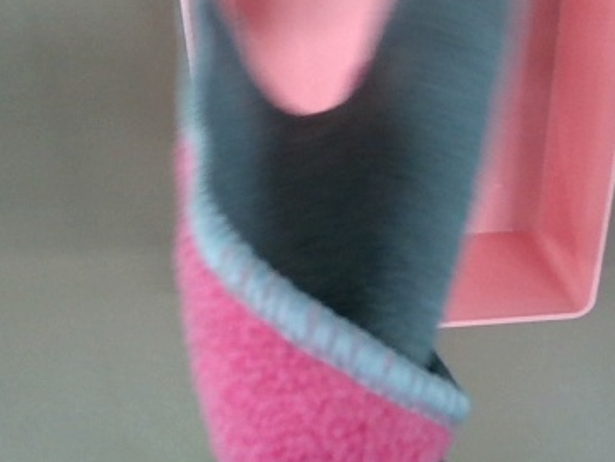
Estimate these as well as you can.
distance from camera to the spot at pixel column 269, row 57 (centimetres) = 44.1
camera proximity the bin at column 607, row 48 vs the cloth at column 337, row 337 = cloth
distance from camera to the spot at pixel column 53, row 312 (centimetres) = 55.4
